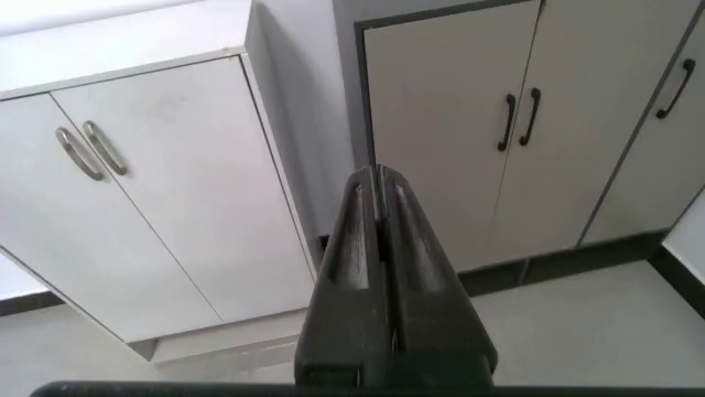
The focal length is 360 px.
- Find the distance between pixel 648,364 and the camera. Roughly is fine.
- 38in
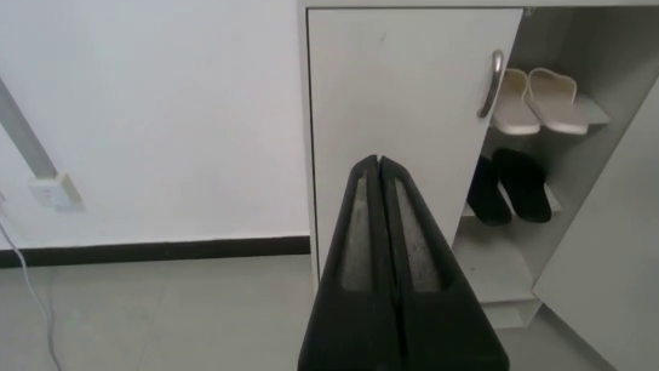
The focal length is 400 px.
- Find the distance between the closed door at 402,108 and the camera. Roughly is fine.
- 21in
